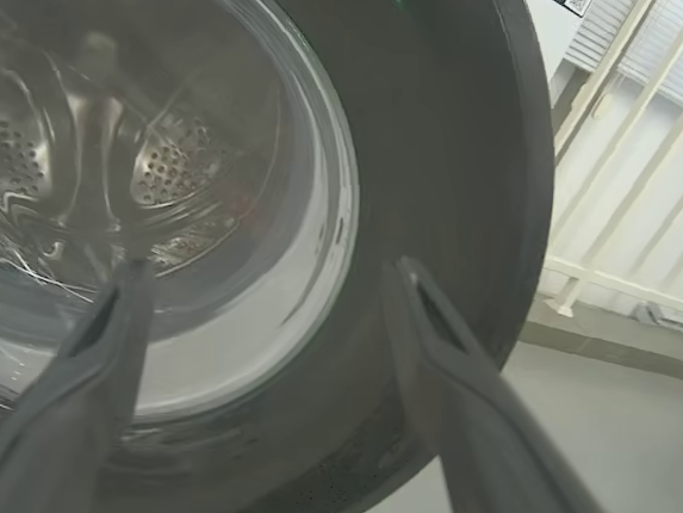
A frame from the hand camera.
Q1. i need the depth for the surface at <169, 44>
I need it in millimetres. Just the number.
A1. 350

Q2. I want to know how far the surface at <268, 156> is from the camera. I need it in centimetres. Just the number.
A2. 40.4

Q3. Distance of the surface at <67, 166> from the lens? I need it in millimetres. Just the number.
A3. 386

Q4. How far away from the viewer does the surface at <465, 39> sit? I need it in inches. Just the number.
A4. 10.5

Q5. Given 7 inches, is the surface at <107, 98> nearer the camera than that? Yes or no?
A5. No.

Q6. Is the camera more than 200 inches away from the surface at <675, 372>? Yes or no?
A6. No.

